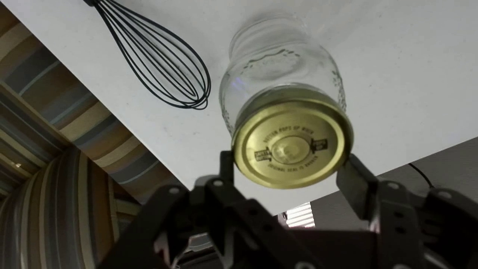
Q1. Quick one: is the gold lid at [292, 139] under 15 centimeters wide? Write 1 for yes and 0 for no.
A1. 1

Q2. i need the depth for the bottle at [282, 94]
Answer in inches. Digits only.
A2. 6

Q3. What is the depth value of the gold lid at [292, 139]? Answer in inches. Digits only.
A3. 6

